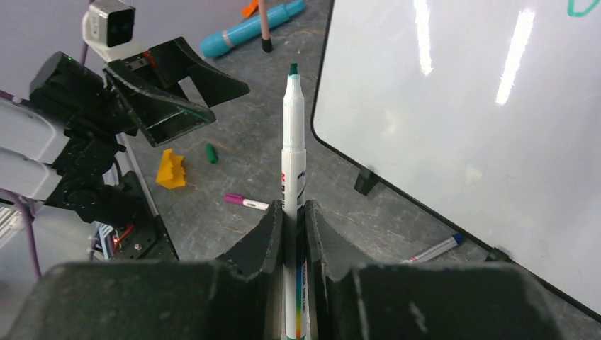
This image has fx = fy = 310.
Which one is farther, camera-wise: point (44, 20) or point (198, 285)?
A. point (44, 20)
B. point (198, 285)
A. point (44, 20)
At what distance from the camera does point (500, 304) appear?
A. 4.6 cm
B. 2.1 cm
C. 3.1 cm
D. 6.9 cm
C. 3.1 cm
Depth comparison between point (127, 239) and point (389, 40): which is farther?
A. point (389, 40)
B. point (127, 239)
B. point (127, 239)
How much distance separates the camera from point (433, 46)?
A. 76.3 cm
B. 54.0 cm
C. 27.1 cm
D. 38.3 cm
C. 27.1 cm
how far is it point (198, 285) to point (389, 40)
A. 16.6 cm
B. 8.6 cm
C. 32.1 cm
C. 32.1 cm
